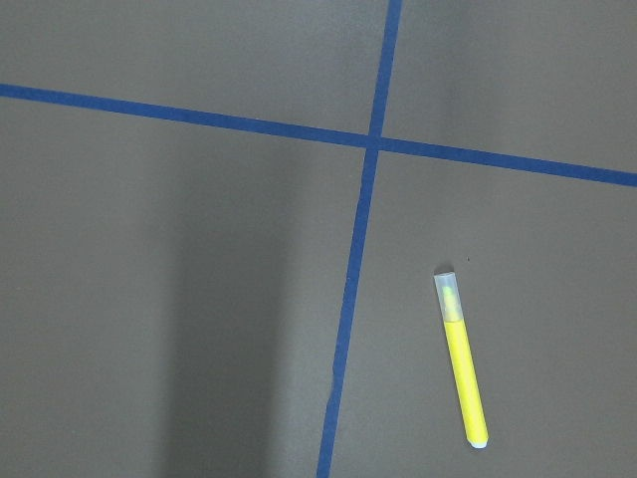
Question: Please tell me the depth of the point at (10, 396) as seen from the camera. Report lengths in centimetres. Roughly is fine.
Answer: 37

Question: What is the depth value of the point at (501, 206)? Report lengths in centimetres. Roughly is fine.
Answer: 35

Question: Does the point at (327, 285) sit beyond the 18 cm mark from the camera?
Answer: yes

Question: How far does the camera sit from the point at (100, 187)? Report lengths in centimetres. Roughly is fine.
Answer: 36

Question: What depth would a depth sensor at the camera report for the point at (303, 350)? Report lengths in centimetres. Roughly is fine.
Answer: 36

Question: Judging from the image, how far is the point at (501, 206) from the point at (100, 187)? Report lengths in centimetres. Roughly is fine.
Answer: 31

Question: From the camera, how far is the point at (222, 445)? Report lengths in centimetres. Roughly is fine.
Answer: 37

